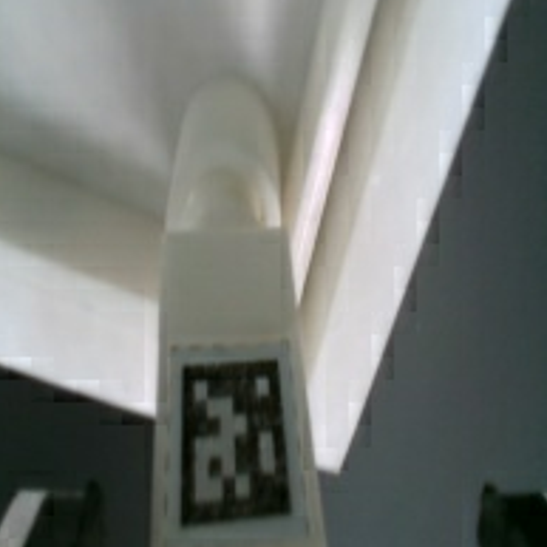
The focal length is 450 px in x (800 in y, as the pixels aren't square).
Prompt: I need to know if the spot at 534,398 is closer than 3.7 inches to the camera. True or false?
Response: False

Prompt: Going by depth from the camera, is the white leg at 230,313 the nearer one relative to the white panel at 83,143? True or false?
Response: True

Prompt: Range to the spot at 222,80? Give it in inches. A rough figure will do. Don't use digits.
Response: Five inches

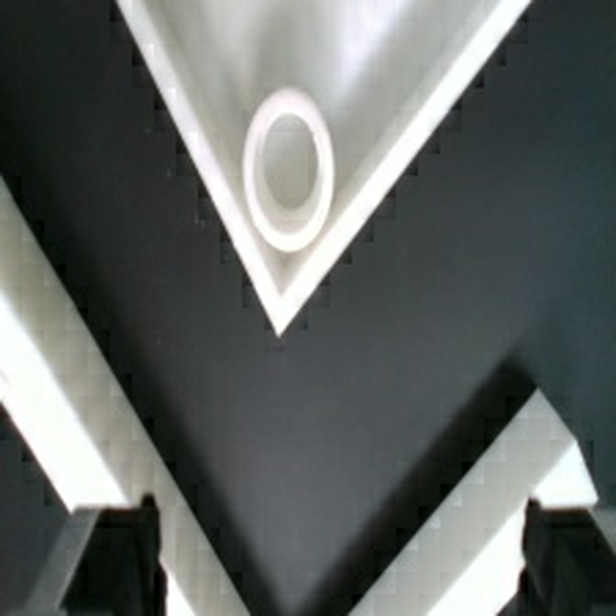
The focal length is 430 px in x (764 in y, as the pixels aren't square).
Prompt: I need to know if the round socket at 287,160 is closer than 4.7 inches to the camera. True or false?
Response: False

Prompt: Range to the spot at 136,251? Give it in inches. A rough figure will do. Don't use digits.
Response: Seven inches

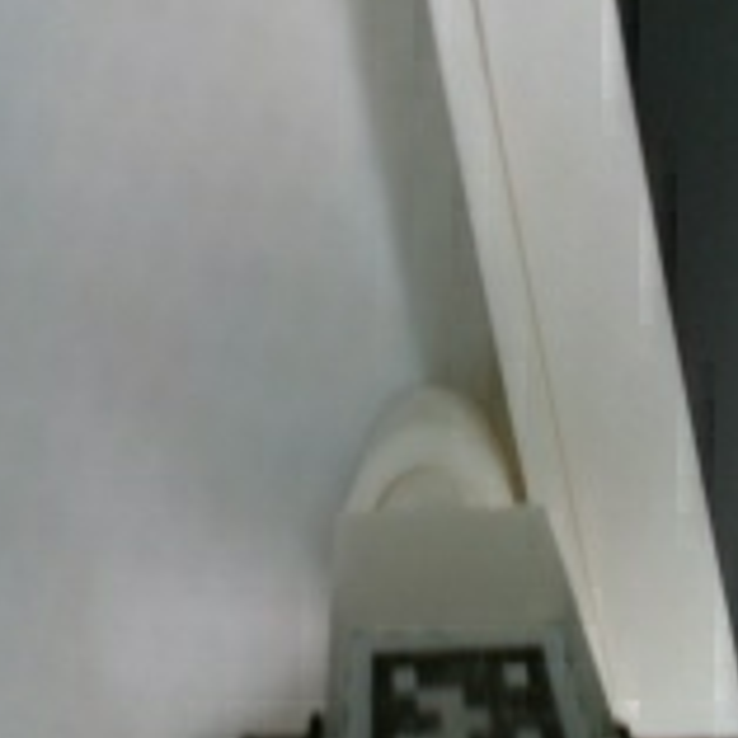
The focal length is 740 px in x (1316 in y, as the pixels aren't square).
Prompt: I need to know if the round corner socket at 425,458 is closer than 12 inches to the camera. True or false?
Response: True

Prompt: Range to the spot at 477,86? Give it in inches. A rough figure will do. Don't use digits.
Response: Five inches

